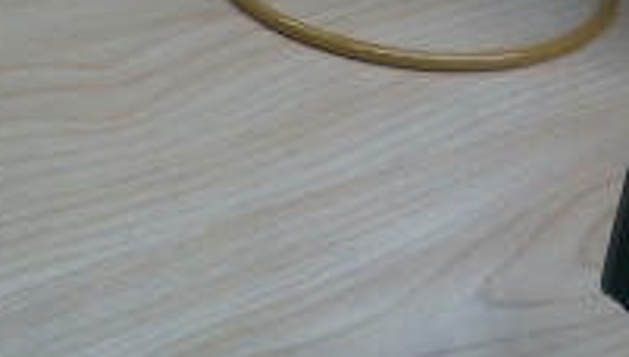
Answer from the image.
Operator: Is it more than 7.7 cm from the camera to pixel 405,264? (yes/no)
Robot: yes
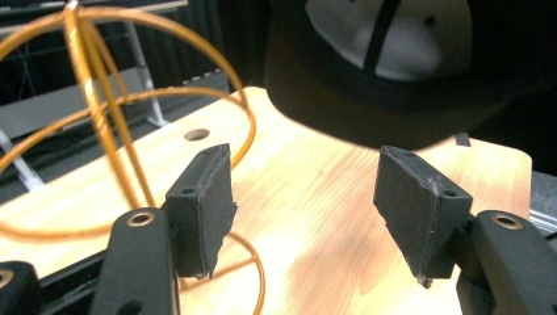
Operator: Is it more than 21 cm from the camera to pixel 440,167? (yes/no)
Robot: yes
